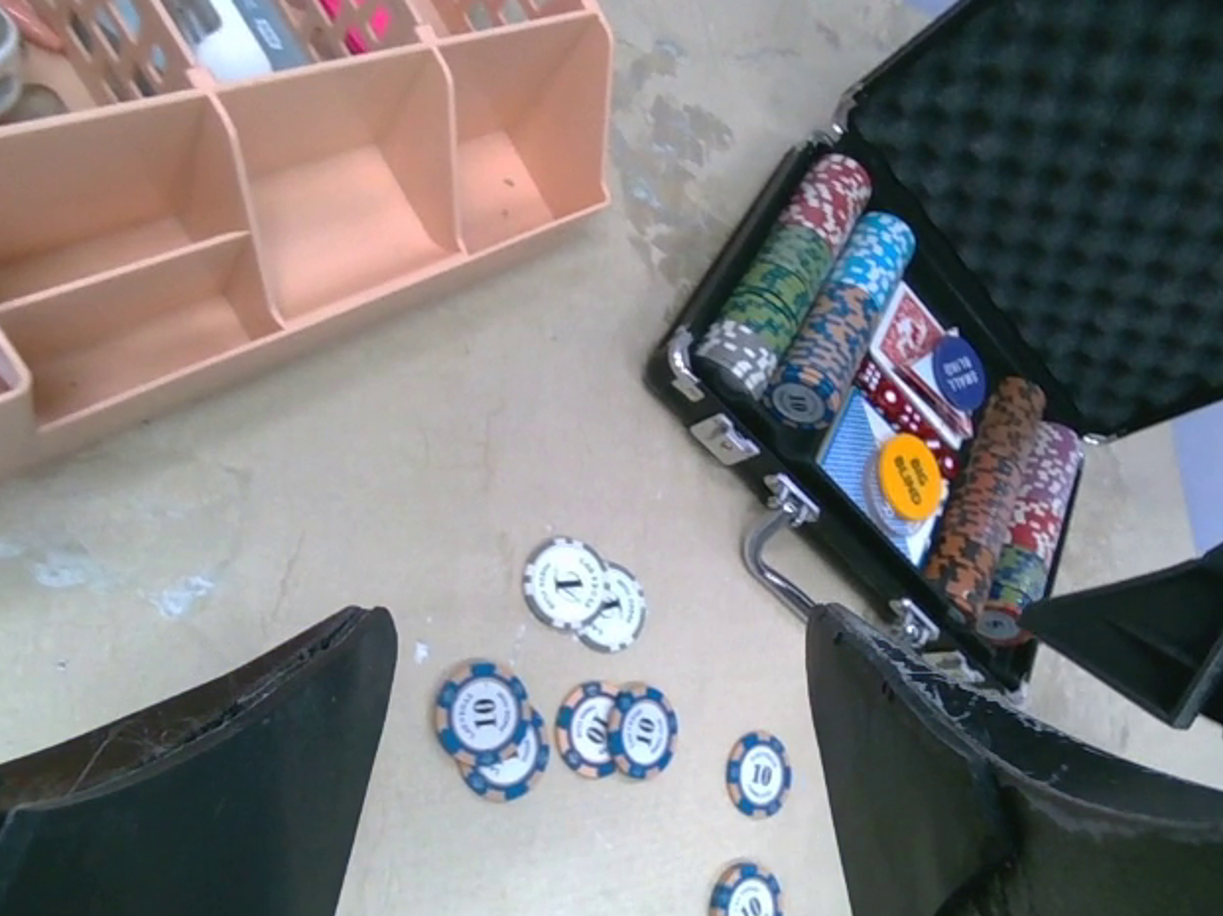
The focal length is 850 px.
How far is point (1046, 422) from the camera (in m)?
0.561
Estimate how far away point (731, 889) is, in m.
0.385
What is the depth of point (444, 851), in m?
0.321
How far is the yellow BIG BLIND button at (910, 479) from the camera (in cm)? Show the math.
Actual size ≈ 4.9 cm
Edge pixels: (890, 439), (929, 517)
Size in pixels = √((929 − 890)² + (517 − 439)²) = 87 px
Depth = focal length × actual size / size in pixels = 850 × 4.9 / 87 = 47.9 cm
